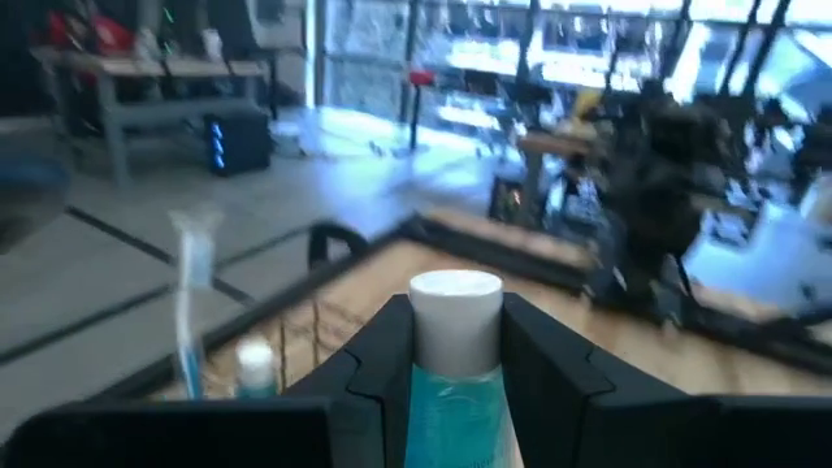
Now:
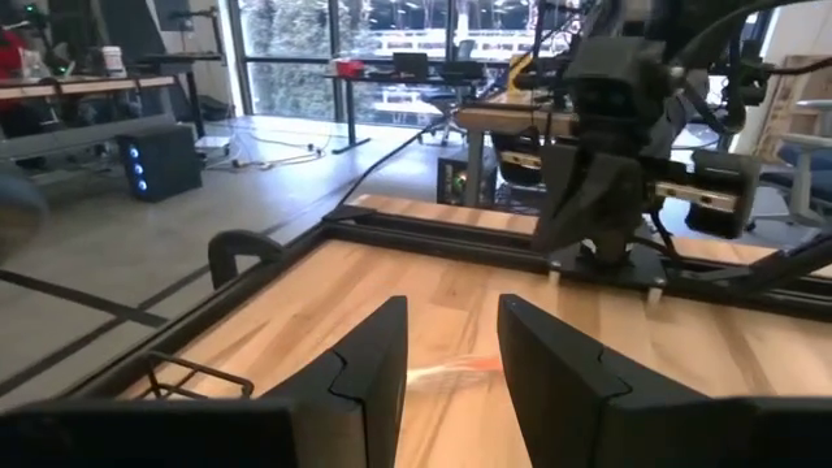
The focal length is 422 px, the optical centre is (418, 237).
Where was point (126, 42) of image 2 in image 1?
[222, 26]
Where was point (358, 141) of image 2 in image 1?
[418, 145]
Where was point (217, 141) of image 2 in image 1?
[288, 128]
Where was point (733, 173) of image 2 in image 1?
moved
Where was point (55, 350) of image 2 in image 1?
[135, 296]
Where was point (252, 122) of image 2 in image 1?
[321, 115]
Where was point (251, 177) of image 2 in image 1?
[315, 166]
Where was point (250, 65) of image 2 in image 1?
[326, 60]
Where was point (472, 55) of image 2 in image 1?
[542, 76]
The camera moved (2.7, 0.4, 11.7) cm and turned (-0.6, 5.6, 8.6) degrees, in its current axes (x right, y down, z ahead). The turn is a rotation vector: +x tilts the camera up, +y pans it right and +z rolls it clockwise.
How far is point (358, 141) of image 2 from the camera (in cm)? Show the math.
In image 1: (418, 145)
Lens distortion: small
With the camera's turn undone = (418, 145) rotated by (0.6, -5.6, -8.6) degrees = (362, 144)
Parallax in x = 362 − 358 = 4 px, too small to triangulate
Estimated depth ≈ 456.1 cm
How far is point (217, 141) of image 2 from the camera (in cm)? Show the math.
In image 1: (288, 128)
Lens distortion: small
With the camera's turn undone = (288, 128) rotated by (0.6, -5.6, -8.6) degrees = (225, 144)
Parallax in x = 225 − 217 = 8 px, too small to triangulate
Estimated depth ≈ 413.5 cm
